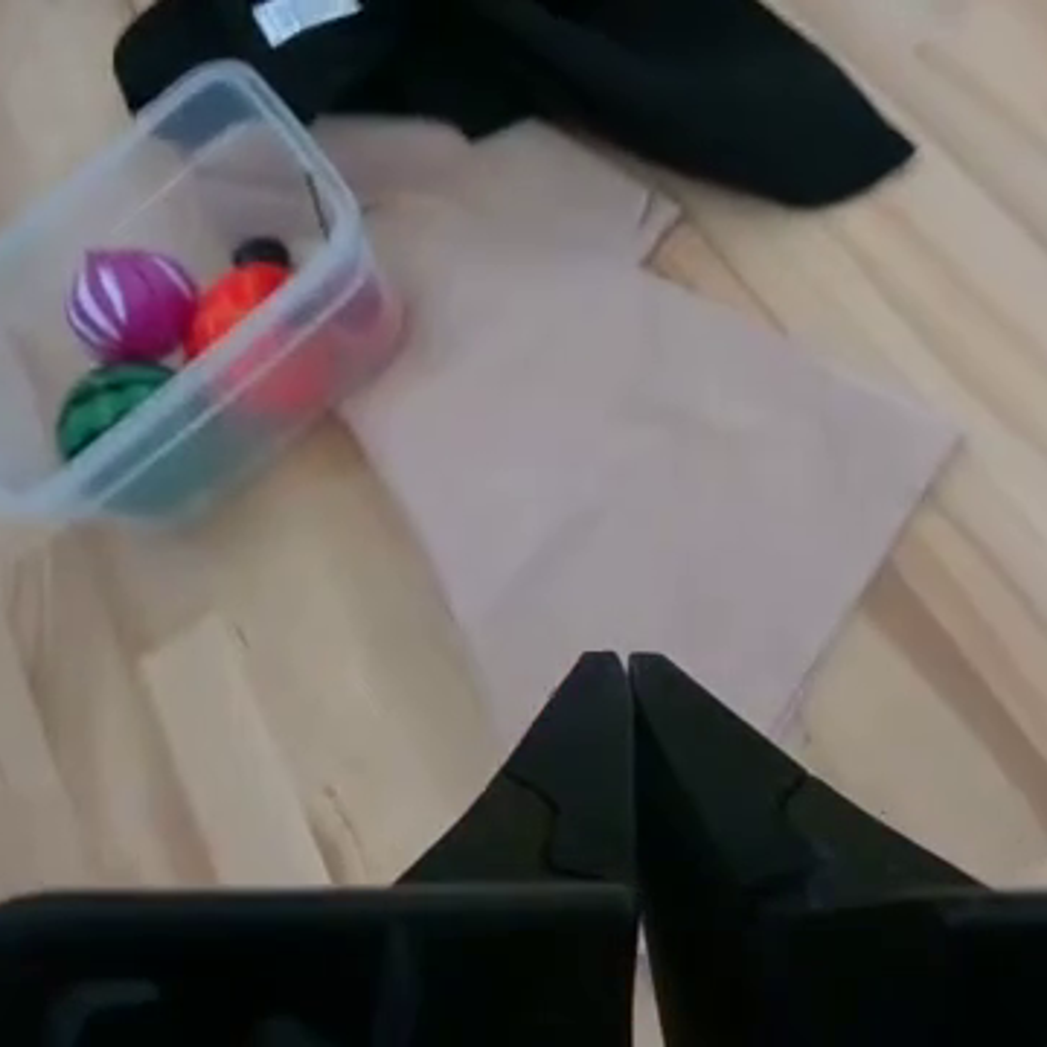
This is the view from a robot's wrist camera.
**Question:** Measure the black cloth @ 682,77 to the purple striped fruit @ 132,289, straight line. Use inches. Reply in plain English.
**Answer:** I get 9.3 inches.

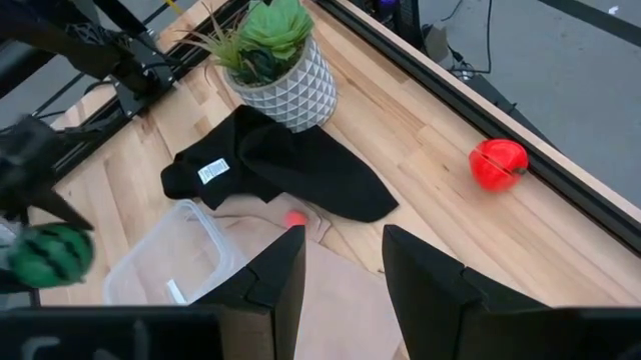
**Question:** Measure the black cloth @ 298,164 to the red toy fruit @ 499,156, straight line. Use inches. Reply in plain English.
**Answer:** I get 9.9 inches.

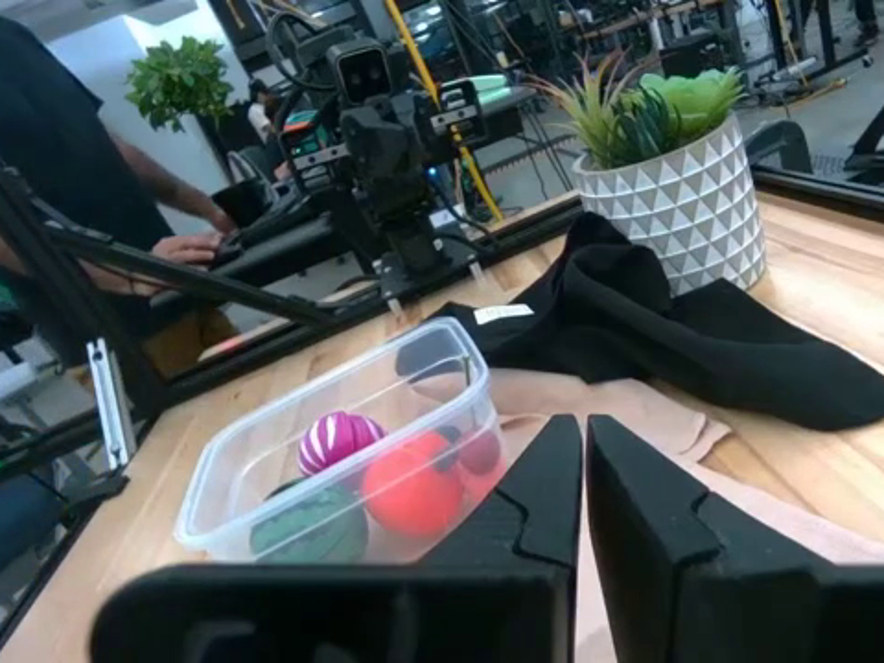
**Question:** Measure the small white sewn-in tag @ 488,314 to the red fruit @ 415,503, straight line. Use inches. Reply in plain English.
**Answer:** I get 6.6 inches.

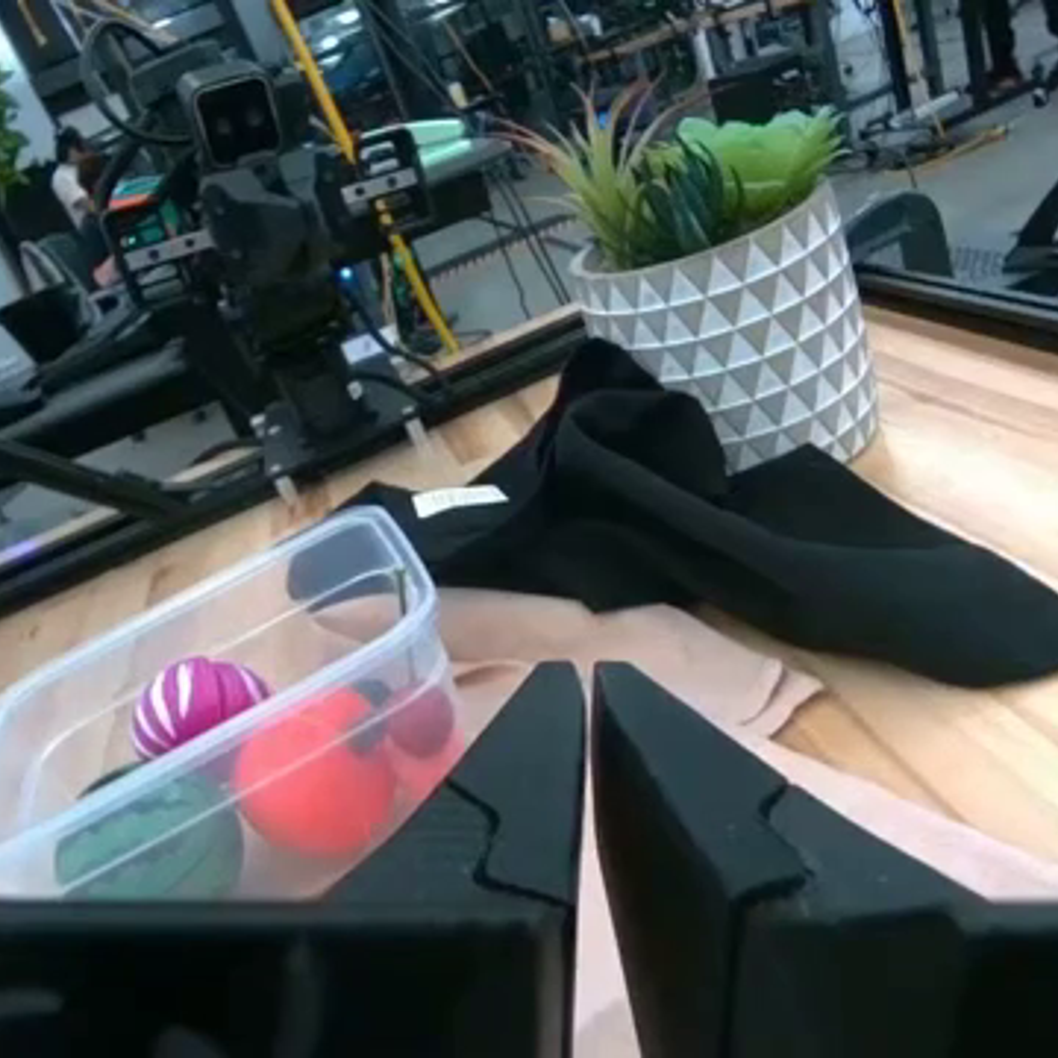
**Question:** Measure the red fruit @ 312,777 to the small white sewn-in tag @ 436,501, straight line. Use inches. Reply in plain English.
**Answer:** I get 6.5 inches.

